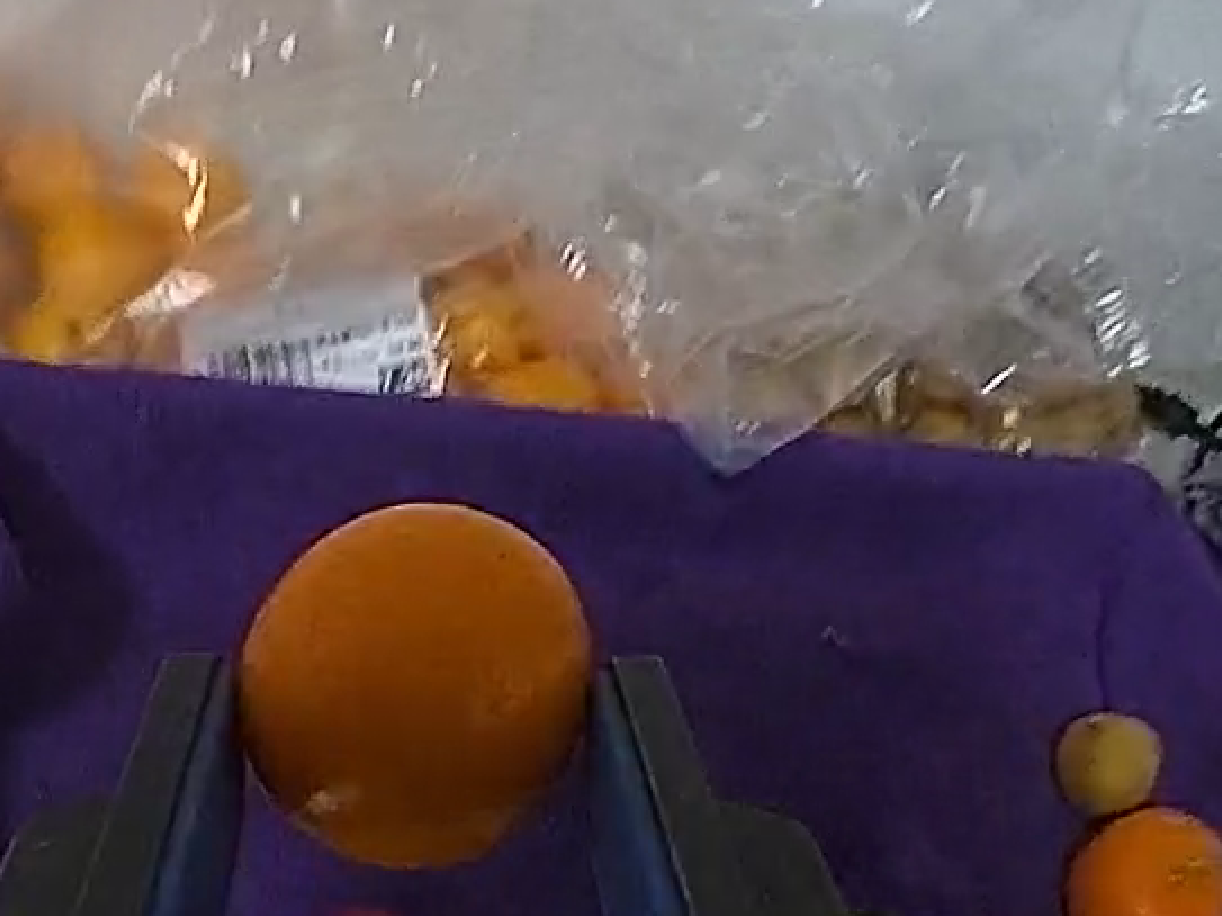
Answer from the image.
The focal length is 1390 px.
With left and right reversed by mistake, which of the small orange located at (1151,881) or the smooth orange fruit located at (412,676) would be picked as 'the one on the left'?
Options: the smooth orange fruit | the small orange
the small orange
Under the convention that brightness falls off with distance from the lens in a depth image, which object shows up more brightly, the smooth orange fruit located at (412,676) or the dull yellow-green fruit located at (1112,748)?
Options: the smooth orange fruit | the dull yellow-green fruit
the smooth orange fruit
If the dull yellow-green fruit located at (1112,748) slid sideways at a constant speed, which way, left or right, would get it out of the photo later?
Options: left | right
left
If the photo were rotated a quarter turn clockwise, would the small orange located at (1151,881) end up nearer the bottom or top?
Options: top | bottom
bottom
Suppose the smooth orange fruit located at (412,676) gets towed away from the dull yellow-green fruit located at (1112,748). Which side of the smooth orange fruit located at (412,676) is at the back, right or left?
Options: right | left
right
